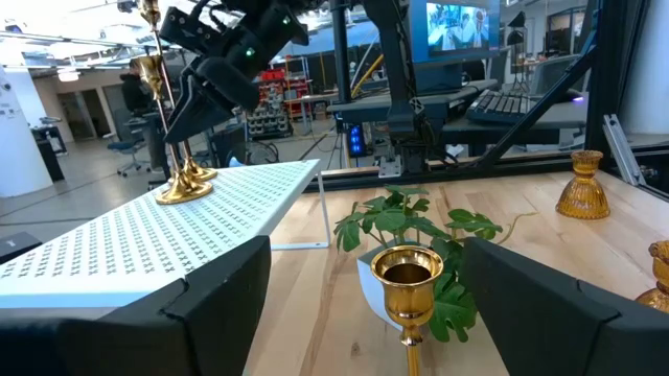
Prompt: one word, left or right: which side of the stemmed holder near column 186, row 189 is the brass candle stick holder near column 408, row 266 on in the picture? Answer in JSON.
Response: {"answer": "right"}

Prompt: Does the brass candle stick holder near column 408, row 266 need to move down or up in the image so that it reaches the stemmed holder near column 186, row 189? Answer in JSON.
Response: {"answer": "up"}

Prompt: depth check: moving the brass candle stick holder near column 408, row 266 to the stemmed holder near column 186, row 189, does it go closer to the camera or farther from it? Answer in JSON.
Response: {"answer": "farther"}

